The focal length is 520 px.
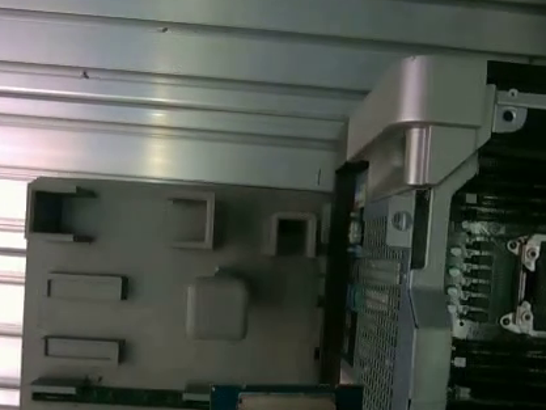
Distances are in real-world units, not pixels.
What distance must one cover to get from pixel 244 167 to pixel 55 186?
0.441ft

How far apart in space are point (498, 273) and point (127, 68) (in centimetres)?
31.3

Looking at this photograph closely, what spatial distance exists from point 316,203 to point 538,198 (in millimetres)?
162

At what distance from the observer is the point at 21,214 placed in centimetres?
38.2

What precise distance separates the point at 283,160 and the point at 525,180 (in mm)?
177

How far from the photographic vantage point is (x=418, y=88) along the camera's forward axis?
0.766 ft

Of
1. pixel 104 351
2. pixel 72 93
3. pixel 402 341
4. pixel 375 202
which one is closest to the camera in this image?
pixel 402 341

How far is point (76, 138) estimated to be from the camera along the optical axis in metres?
0.389

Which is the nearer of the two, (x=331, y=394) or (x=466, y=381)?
(x=331, y=394)

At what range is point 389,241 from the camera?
0.241 metres

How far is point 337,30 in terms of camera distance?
1.332ft

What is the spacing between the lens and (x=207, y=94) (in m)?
0.397

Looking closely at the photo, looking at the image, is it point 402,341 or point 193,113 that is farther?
point 193,113

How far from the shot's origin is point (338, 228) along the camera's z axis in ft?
1.237

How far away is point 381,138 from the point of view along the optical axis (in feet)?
0.873

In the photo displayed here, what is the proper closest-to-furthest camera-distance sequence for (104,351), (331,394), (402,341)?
1. (331,394)
2. (402,341)
3. (104,351)

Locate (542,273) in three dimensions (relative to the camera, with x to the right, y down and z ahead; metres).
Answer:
(0.197, 0.050, 0.380)

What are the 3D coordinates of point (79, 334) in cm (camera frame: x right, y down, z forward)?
(-14.3, 9.5, 36.9)

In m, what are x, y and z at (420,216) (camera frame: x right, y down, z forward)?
(0.068, 0.006, 0.244)

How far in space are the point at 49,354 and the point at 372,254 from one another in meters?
0.238

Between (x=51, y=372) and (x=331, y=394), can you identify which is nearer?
(x=331, y=394)

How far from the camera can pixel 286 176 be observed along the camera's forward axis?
1.296ft

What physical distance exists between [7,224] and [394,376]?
0.300 meters
